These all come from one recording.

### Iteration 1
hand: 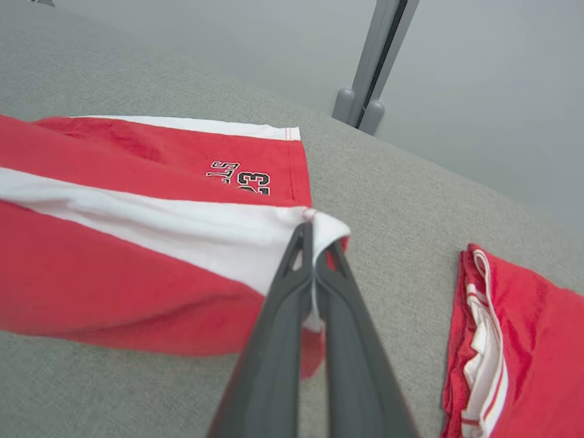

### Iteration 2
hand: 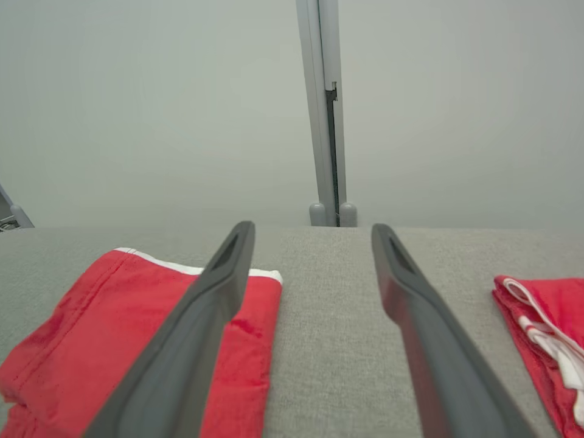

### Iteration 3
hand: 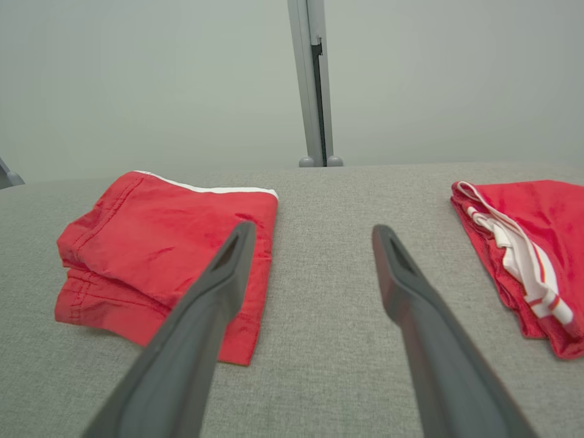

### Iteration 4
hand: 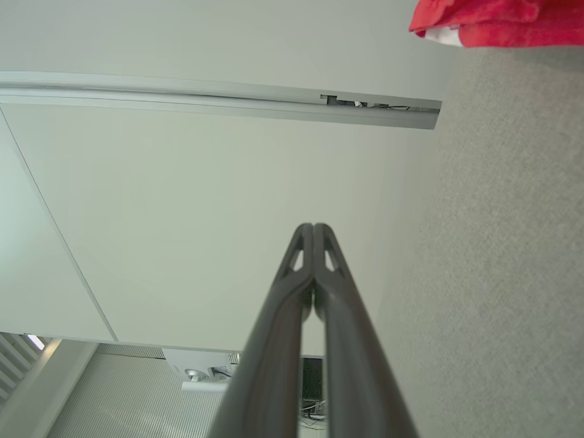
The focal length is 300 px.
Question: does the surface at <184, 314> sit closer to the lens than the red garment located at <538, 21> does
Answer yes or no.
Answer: No.

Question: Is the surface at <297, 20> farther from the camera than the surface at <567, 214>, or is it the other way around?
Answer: The surface at <297, 20>.

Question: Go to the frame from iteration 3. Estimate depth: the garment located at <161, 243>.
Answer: 0.252 m.

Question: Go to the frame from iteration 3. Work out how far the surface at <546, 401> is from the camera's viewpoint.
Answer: 0.158 m.

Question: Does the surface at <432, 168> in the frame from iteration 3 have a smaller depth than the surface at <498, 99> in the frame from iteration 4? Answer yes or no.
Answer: No.

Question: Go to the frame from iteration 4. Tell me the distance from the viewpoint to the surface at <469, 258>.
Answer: 0.234 m.

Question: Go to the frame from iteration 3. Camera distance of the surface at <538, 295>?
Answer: 0.188 m.

